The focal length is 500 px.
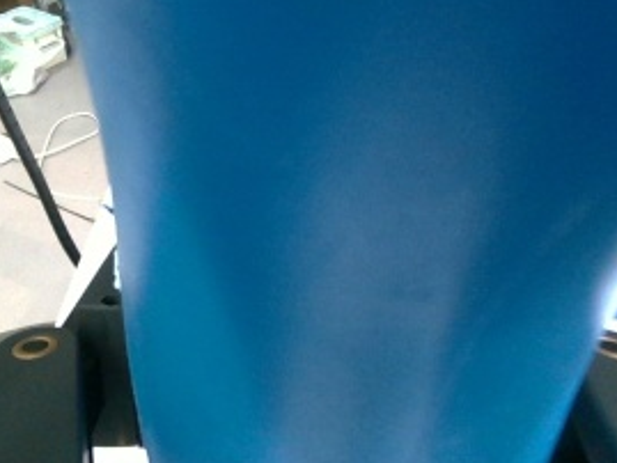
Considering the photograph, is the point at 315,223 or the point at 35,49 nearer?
the point at 315,223

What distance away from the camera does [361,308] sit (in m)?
0.050

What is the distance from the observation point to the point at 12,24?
189.5 cm

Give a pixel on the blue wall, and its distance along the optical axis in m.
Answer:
[354, 205], 0.044 m

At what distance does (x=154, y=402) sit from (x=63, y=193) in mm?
1527

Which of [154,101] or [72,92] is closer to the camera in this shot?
[154,101]

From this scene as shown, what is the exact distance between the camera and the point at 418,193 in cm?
4.4

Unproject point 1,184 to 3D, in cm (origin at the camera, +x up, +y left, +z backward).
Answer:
(14.7, 95.7, -144.1)

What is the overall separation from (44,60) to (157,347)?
228.2 centimetres

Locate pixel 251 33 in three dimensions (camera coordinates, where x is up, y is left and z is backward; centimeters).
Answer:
(1.5, 0.4, -3.8)

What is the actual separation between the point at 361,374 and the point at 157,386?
28mm

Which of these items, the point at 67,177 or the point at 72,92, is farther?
the point at 72,92

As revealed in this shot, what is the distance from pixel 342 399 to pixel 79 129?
1.851m

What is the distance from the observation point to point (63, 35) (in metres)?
2.027

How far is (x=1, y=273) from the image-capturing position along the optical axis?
118.3 cm

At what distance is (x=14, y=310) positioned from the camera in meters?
1.104

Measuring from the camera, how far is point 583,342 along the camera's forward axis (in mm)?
60

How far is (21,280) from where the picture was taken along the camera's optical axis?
3.846 ft
